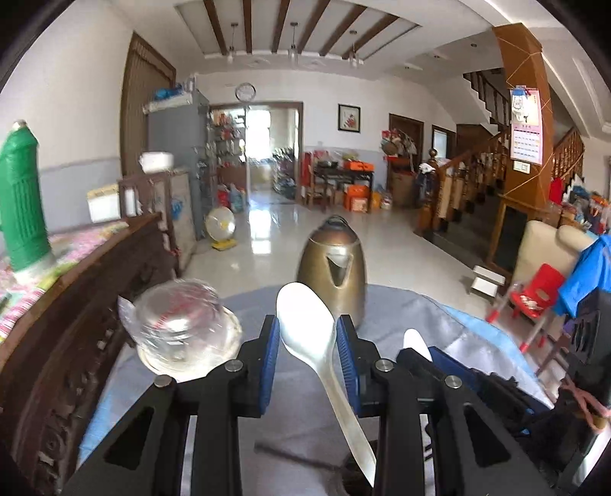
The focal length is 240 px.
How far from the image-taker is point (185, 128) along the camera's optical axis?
2.02 metres

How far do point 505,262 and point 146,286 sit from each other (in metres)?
2.62

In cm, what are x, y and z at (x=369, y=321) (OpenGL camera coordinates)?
(14.5, -13.5, -50.5)

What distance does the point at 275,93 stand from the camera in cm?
339.2

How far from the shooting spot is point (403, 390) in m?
0.06

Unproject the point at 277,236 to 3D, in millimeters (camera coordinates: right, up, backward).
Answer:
(-327, 301, -2749)

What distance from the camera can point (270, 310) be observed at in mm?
535

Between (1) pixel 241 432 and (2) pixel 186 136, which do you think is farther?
(2) pixel 186 136

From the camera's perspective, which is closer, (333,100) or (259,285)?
(259,285)

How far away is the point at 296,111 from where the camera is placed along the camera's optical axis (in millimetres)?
3680

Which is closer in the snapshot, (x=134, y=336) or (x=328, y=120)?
(x=134, y=336)

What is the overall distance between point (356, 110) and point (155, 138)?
357.1 centimetres

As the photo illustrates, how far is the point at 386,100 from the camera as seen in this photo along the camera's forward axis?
370.4 centimetres

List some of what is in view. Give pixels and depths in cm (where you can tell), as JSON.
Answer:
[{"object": "dark wooden sideboard", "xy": [76, 305]}, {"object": "white plastic rice paddle", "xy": [311, 343], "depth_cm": 11.8}, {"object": "dark thin stick", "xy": [296, 458], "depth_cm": 23.1}]

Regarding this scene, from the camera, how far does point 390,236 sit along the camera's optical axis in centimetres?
287.5

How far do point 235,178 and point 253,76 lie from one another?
6.522 feet

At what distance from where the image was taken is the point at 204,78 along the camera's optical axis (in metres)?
2.93

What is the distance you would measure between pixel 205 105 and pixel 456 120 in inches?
206.15
